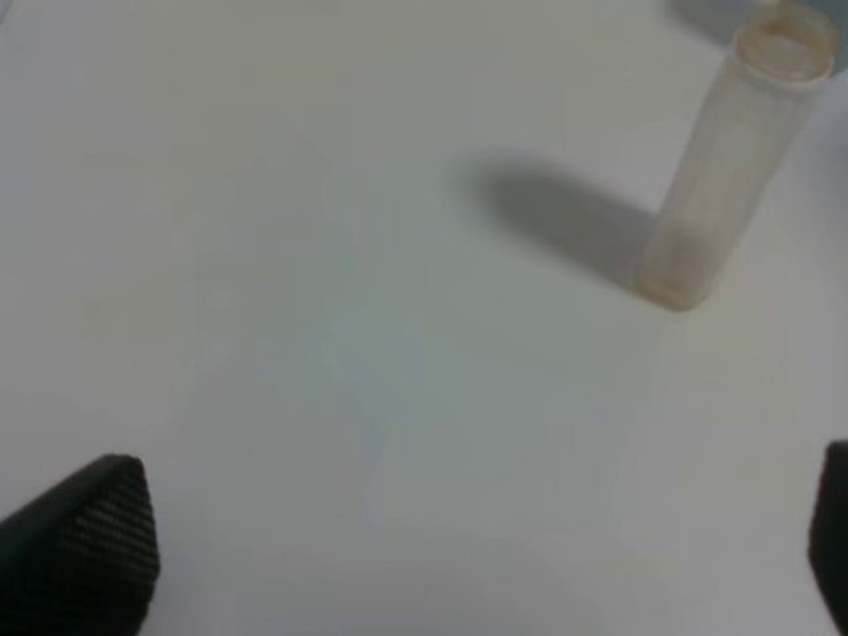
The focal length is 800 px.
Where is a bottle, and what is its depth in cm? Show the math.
Pixel: (778, 65)
Edge pixels: (692, 134), (772, 174)
Apparent span = √((772 − 692)² + (174 − 134)²) = 89 px
Physical span ≈ 3.5 cm
Depth = focal length × physical span / apparent span = 800 × 3.5 / 89 = 31.5 cm
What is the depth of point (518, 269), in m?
0.40
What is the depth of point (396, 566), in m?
0.32
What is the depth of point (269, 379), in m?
0.36
